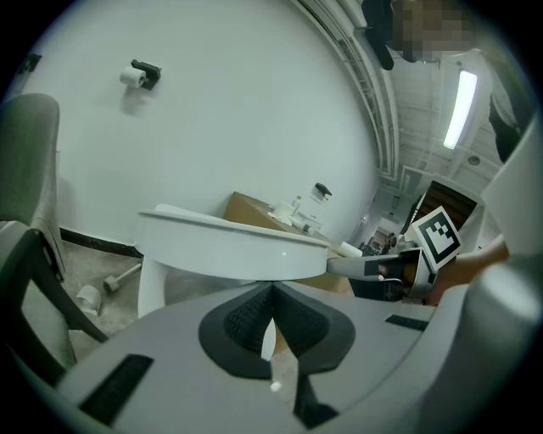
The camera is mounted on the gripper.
Say which is more distant from the camera: point (266, 190) or point (344, 143).
Answer: It's point (344, 143).
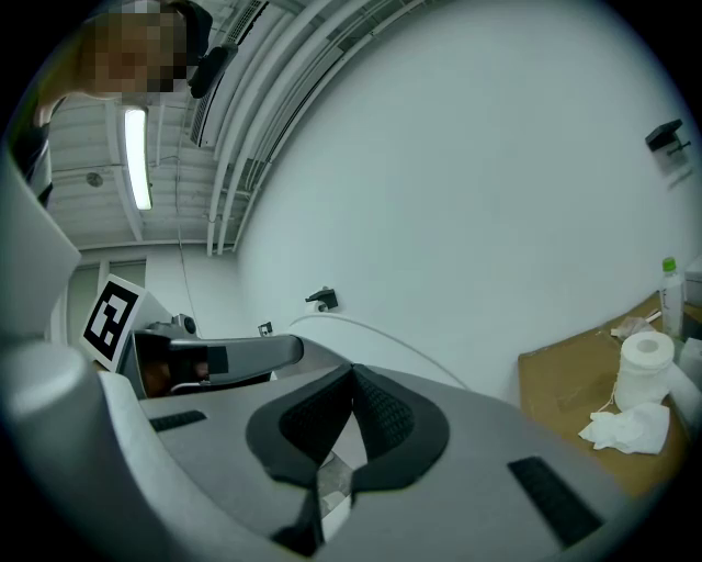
Say which is more distant from the camera: point (304, 158) or point (278, 294).
Answer: It's point (278, 294).
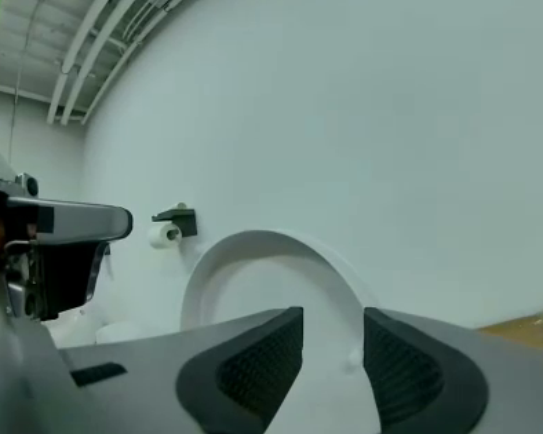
Say which is more distant from the camera: point (215, 146) or point (467, 95).
Answer: It's point (215, 146).
